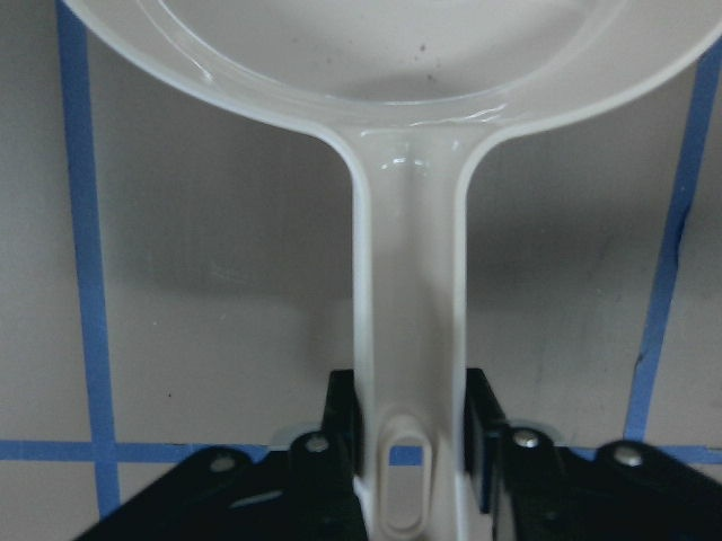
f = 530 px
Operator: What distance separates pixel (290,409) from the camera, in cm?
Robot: 22.9 centimetres
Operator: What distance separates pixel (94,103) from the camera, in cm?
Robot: 19.3 centimetres
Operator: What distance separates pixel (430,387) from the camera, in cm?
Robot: 15.8 centimetres
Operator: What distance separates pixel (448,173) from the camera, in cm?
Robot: 15.3 centimetres
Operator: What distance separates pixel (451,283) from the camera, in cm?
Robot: 15.2 centimetres
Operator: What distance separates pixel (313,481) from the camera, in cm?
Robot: 9.5 centimetres
